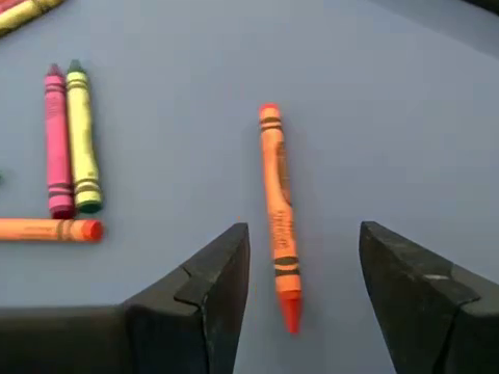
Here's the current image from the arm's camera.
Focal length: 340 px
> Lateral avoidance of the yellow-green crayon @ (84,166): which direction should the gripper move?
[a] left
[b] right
b
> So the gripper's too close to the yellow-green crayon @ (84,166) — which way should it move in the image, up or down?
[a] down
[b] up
a
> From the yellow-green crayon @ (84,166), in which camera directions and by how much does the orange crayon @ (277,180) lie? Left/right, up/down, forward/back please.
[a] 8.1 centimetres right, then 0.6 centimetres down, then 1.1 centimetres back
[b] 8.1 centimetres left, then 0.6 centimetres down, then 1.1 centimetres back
a
